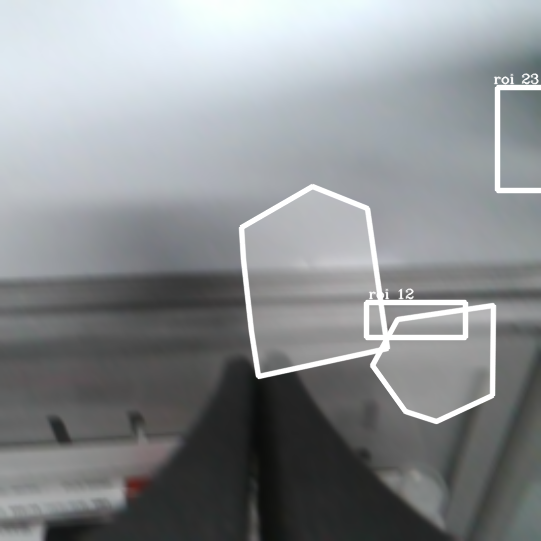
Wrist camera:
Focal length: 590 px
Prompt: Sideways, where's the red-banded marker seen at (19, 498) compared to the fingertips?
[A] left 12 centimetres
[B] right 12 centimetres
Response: A

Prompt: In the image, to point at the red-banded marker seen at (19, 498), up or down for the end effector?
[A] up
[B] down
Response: B

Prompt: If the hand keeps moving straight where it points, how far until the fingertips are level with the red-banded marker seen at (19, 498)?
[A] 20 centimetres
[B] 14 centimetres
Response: B

